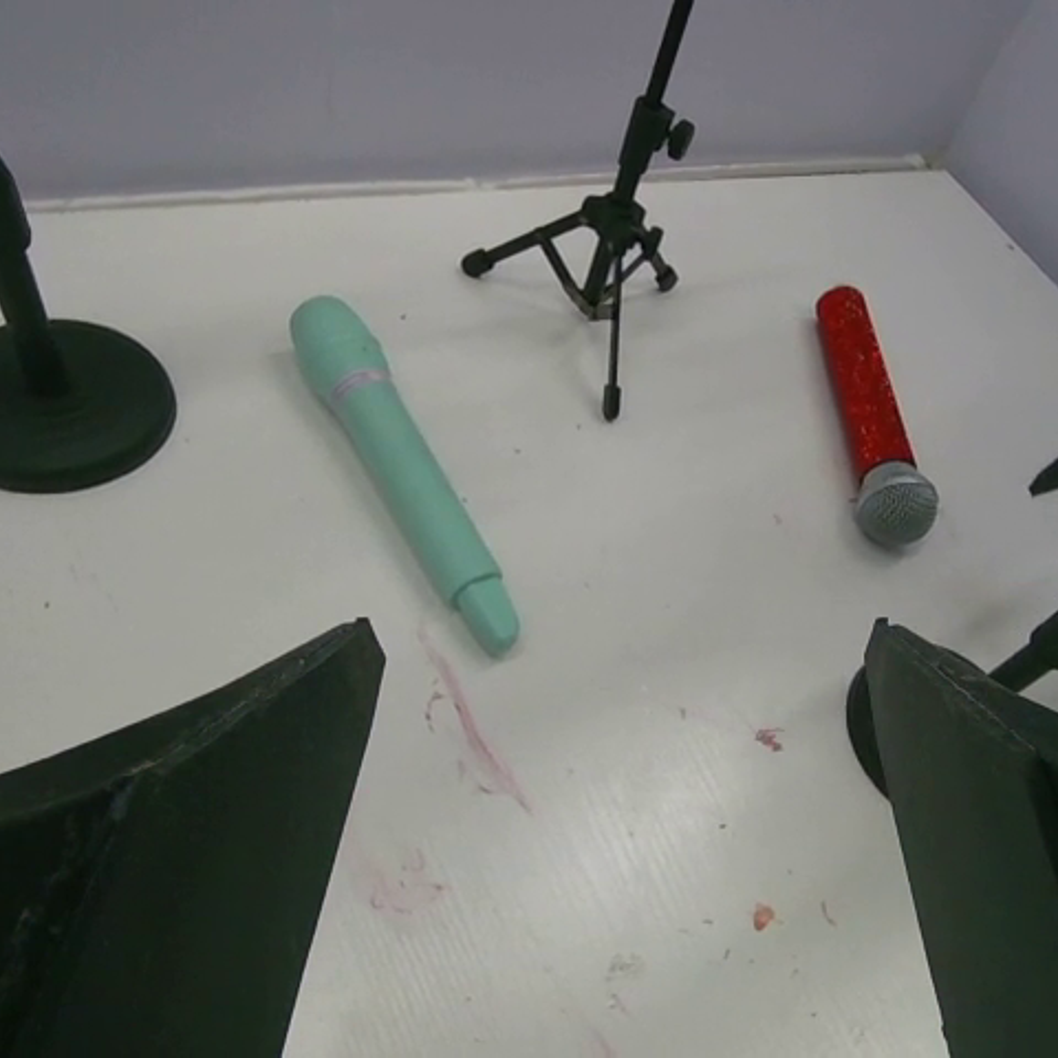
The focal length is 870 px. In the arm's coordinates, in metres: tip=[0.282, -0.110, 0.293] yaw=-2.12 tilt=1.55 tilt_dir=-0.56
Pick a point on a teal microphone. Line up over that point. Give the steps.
Teal microphone: at (340, 353)
Spot straight below the gripper: (455, 981)
Gap right in the image ≈ -0.111 m
Gap up in the image ≈ 0.299 m
Image right, in the arm's axes = (cos(yaw), sin(yaw)) = (cos(-2.12), sin(-2.12)) = (-0.522, -0.853)
Image up, in the arm's axes = (-sin(yaw), cos(yaw)) = (0.853, -0.522)
Move = gap right * image right + gap up * image up = -0.111 * (-0.522, -0.853) + 0.299 * (0.853, -0.522) = (0.313, -0.061) m
Goal = tip + move = (0.282, -0.110) + (0.313, -0.061) = (0.595, -0.171) m
Length of the move = sqrt(0.313^2 + (-0.061)^2) = 0.319 m
Lined up to begin with (within 0.02 m)? 0.319 >= 0.02, so no
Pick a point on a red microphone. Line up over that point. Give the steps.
Red microphone: at (895, 512)
Spot straight below the gripper: (455, 981)
Gap right in the image ≈ 0.231 m
Gap up in the image ≈ 0.274 m
Image right, in the arm's axes = (cos(yaw), sin(yaw)) = (cos(-2.12), sin(-2.12)) = (-0.522, -0.853)
Image up, in the arm's axes = (-sin(yaw), cos(yaw)) = (0.853, -0.522)
Move = gap right * image right + gap up * image up = 0.231 * (-0.522, -0.853) + 0.274 * (0.853, -0.522) = (0.113, -0.340) m
Goal = tip + move = (0.282, -0.110) + (0.113, -0.340) = (0.395, -0.450) m
Length of the move = sqrt(0.113^2 + (-0.340)^2) = 0.358 m
Lined up to begin with (within 0.02 m)? 0.358 >= 0.02, so no
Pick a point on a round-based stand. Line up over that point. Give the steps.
Round-based stand: at (14, 439)
Spot straight below the gripper: (455, 981)
Gap right in the image ≈ -0.250 m
Gap up in the image ≈ 0.220 m
Image right, in the arm's axes = (cos(yaw), sin(yaw)) = (cos(-2.12), sin(-2.12)) = (-0.522, -0.853)
Image up, in the arm's axes = (-sin(yaw), cos(yaw)) = (0.853, -0.522)
Move = gap right * image right + gap up * image up = -0.250 * (-0.522, -0.853) + 0.220 * (0.853, -0.522) = (0.318, 0.098) m
Goal = tip + move = (0.282, -0.110) + (0.318, 0.098) = (0.600, -0.012) m
Length of the move = sqrt(0.318^2 + 0.098^2) = 0.333 m
Lined up to begin with (within 0.02 m)? 0.333 >= 0.02, so no
